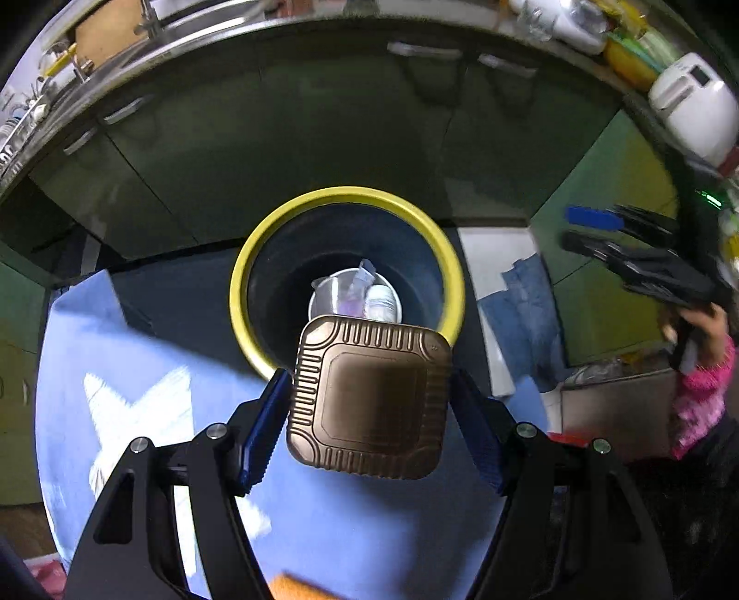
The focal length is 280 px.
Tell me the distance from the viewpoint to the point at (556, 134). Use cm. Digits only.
54.6
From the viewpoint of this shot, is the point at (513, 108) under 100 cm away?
yes
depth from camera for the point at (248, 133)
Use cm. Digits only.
52.2
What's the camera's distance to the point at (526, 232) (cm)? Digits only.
107.4
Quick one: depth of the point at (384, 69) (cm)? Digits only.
41.0
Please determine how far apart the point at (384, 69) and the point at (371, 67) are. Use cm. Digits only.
2.7
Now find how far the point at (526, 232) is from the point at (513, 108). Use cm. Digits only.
69.7
